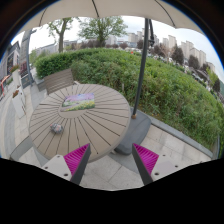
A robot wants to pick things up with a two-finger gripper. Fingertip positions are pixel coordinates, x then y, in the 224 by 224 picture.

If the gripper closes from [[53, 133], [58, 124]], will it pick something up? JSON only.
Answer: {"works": true}

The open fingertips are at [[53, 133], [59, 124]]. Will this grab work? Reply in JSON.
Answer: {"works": true}

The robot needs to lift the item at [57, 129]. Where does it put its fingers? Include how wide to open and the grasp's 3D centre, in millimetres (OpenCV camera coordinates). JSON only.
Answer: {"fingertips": [[53, 133], [61, 124]], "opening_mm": 80, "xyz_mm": [-329, 104, 446]}

